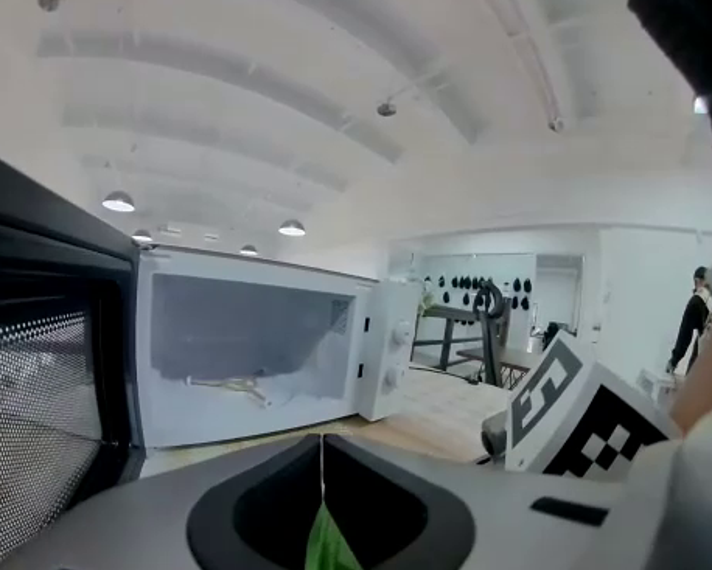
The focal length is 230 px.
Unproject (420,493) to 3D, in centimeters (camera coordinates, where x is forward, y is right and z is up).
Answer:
(5.1, 2.1, -5.8)

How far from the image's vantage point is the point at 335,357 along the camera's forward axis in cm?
40.1

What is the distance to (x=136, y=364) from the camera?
0.549ft

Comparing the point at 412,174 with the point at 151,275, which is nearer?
the point at 151,275

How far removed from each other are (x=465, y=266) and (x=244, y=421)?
5.610 metres

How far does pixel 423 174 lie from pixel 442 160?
1.253 ft

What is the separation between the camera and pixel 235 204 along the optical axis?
200.65 inches

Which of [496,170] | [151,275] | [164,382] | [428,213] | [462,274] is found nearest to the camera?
[151,275]

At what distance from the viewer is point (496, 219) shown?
3.064m

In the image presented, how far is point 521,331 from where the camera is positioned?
4.172m

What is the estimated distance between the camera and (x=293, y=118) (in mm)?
3241

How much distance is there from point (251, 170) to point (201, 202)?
1.783 metres

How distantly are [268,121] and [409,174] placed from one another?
8.128ft

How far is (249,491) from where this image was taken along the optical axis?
4.9 centimetres

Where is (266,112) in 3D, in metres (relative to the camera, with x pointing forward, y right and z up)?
(3.047, -1.229, 2.648)

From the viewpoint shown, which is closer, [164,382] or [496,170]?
[164,382]

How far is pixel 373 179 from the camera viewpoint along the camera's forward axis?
4614 millimetres

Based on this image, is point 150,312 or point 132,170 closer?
point 150,312

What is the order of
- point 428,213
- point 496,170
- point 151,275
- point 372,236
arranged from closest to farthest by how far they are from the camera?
point 151,275
point 496,170
point 428,213
point 372,236

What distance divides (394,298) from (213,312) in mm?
364

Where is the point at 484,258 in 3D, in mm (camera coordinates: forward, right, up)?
(4909, 2753, 616)

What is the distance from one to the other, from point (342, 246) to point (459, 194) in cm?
257.6

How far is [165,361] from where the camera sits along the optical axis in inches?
13.74
